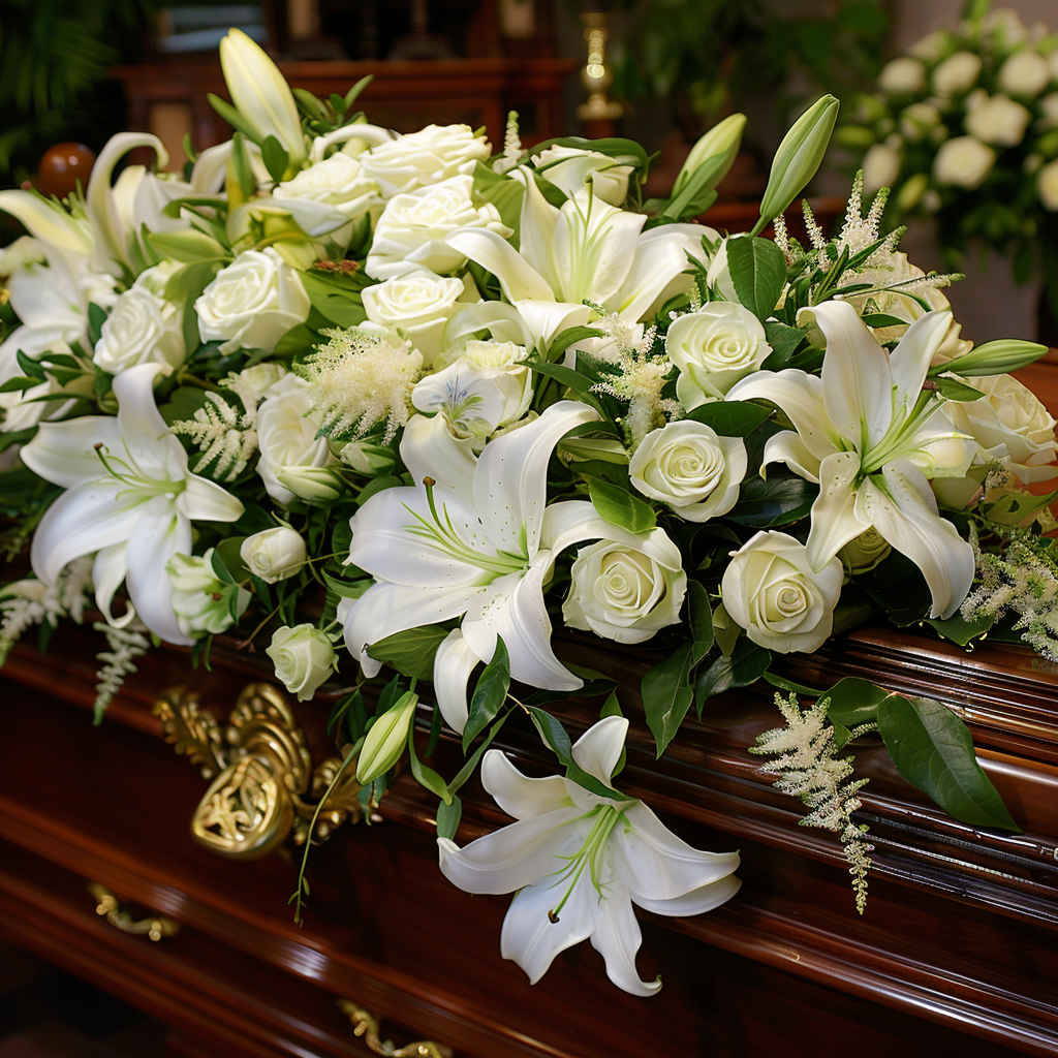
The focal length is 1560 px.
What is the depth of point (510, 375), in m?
0.871
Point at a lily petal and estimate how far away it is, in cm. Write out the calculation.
Position in the image: (919, 531)
Edges: (882, 468), (963, 599)
Span in pixels = sqrt((963 - 882)^2 + (599 - 468)^2) = 154 px
Real span ≈ 8.0 cm
Distance = focal length * real span / span in pixels = 1560 * 8.0 / 154 = 81.0 cm
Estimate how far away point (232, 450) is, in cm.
99.6
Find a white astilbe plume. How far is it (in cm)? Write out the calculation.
Position in the image: (819, 780)
Edges: (777, 693), (866, 905)
Span in pixels = sqrt((866 - 777)^2 + (905 - 693)^2) = 230 px
Real span ≈ 11.9 cm
Distance = focal length * real span / span in pixels = 1560 * 11.9 / 230 = 80.7 cm
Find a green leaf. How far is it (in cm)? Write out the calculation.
Position in the image: (940, 759)
Edges: (887, 698), (1016, 833)
Span in pixels = sqrt((1016 - 887)^2 + (833 - 698)^2) = 187 px
Real span ≈ 9.4 cm
Distance = focal length * real span / span in pixels = 1560 * 9.4 / 187 = 78.4 cm
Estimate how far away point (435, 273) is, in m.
0.978
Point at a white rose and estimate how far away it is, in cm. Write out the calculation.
Position in the image: (428, 228)
Edges: (364, 266), (490, 203)
Span in pixels = sqrt((490 - 364)^2 + (266 - 203)^2) = 141 px
Real span ≈ 8.8 cm
Distance = focal length * real span / span in pixels = 1560 * 8.8 / 141 = 97.4 cm
